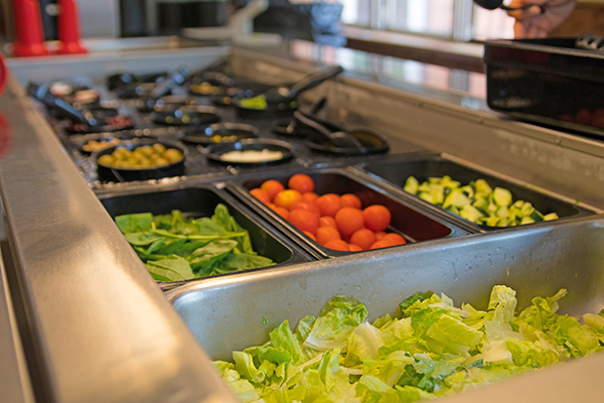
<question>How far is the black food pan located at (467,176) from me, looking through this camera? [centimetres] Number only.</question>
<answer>118.3</answer>
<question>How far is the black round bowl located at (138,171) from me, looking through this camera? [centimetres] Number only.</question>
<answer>114.7</answer>
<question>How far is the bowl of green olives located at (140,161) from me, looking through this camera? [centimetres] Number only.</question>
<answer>121.3</answer>
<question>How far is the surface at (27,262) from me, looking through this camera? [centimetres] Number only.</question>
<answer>77.1</answer>
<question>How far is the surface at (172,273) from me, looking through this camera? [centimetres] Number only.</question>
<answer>90.1</answer>
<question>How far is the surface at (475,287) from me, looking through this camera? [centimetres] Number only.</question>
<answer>94.1</answer>
